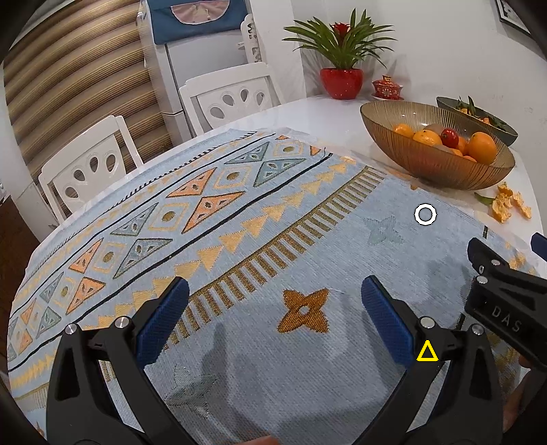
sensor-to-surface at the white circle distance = 17 cm
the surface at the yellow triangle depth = 5 cm
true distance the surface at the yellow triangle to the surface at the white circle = 17 cm
